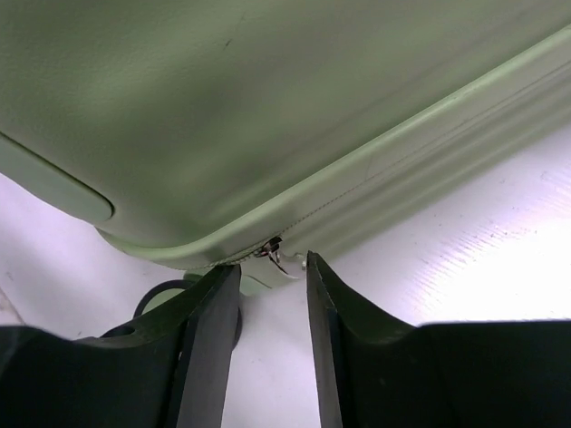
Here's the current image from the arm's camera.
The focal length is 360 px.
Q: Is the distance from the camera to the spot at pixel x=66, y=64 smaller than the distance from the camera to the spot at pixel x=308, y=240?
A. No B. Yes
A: B. Yes
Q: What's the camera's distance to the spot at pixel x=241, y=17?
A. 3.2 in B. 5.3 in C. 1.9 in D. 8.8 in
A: A. 3.2 in
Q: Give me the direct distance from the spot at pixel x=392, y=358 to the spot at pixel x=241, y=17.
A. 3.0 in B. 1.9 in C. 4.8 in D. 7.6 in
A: A. 3.0 in
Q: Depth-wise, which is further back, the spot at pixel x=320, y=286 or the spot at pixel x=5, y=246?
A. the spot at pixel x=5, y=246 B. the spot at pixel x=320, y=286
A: A. the spot at pixel x=5, y=246
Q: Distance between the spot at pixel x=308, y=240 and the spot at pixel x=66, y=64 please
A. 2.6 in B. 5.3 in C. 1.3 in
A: B. 5.3 in
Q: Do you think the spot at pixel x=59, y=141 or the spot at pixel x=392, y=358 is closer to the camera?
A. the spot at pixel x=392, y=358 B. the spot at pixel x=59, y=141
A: A. the spot at pixel x=392, y=358
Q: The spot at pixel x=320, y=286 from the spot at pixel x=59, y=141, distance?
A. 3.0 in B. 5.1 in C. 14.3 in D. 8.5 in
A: A. 3.0 in
